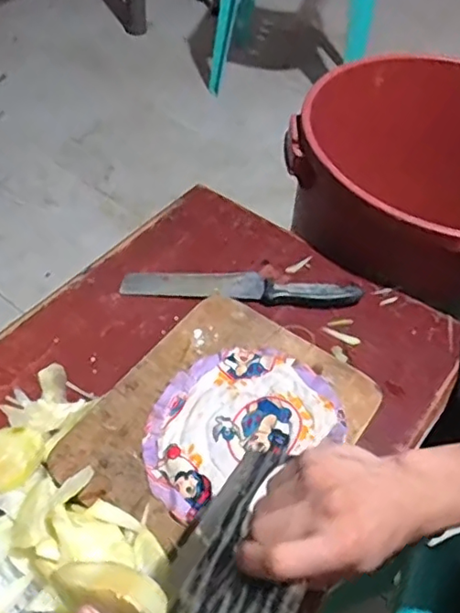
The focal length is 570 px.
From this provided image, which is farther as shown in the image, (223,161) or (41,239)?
(223,161)

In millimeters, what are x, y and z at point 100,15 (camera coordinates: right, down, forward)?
(-453, -1004, 2128)

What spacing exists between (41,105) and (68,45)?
318 millimetres

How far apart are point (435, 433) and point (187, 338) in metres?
0.300

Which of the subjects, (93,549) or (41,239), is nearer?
(93,549)

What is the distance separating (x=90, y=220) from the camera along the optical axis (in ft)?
4.842

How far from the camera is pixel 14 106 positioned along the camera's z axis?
1680 millimetres

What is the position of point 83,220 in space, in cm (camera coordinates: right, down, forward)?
(-36.9, -21.2, 147.8)

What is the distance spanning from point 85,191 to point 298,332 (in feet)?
3.226

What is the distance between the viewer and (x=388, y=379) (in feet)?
2.172

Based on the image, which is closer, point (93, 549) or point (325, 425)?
point (93, 549)

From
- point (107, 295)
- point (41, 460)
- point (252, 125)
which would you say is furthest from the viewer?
point (252, 125)

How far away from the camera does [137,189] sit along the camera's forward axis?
1.598 meters

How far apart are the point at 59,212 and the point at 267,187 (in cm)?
55.4

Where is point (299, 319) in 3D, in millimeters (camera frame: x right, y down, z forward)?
(86, 17, 715)

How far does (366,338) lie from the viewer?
0.701m

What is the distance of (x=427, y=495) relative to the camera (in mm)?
356

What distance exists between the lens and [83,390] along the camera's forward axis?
2.013 ft

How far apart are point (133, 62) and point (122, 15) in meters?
0.374

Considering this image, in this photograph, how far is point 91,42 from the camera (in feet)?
6.222

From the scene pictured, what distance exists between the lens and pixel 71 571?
0.346m

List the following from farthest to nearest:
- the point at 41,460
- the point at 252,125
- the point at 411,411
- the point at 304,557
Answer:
the point at 252,125 → the point at 411,411 → the point at 41,460 → the point at 304,557

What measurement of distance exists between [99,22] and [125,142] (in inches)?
27.92
